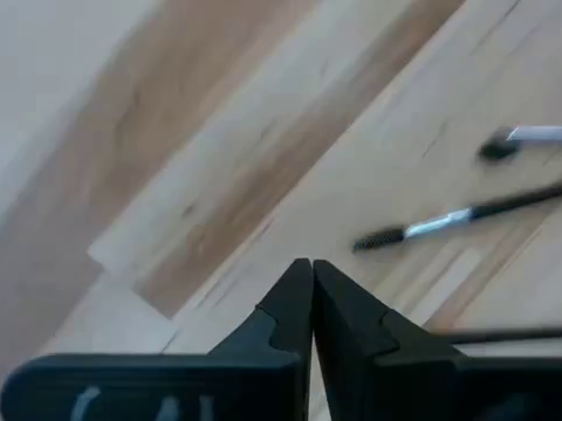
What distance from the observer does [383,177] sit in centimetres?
16.4

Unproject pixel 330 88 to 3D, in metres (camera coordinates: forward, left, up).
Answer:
(0.156, -0.020, 0.050)

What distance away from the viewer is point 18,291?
0.149 metres

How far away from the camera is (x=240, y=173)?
6.13 inches

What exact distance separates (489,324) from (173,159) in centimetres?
16.3

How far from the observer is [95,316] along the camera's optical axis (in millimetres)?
154

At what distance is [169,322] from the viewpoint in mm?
159

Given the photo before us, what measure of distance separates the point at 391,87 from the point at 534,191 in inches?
3.30

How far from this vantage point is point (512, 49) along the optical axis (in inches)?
6.48

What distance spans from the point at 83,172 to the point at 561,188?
0.209 meters

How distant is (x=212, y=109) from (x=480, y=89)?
11.6cm

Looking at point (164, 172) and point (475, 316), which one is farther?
point (475, 316)

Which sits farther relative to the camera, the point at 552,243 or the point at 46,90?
the point at 552,243

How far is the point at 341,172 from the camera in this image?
0.161 meters

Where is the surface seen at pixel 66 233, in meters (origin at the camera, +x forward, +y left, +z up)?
(0.149, 0.085, -0.009)

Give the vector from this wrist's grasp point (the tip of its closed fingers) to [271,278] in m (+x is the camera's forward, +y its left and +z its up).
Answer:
(0.053, 0.015, -0.009)

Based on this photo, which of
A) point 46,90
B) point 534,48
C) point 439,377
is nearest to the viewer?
point 439,377

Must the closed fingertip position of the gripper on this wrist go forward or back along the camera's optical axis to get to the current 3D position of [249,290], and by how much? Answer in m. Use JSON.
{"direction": "forward", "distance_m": 0.052}

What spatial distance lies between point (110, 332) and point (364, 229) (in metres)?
0.115

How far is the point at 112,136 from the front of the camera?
0.484 ft

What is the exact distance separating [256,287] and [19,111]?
0.115m

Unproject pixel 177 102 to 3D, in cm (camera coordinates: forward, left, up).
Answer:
(14.9, 4.1, 4.3)

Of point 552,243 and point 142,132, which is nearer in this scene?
point 142,132

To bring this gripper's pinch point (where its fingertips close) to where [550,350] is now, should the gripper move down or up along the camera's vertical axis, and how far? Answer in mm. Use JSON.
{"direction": "down", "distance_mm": 49}

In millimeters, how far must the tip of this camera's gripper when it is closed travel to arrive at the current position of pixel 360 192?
65

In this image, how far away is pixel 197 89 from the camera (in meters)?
0.150

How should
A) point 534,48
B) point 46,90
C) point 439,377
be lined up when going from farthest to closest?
1. point 534,48
2. point 46,90
3. point 439,377
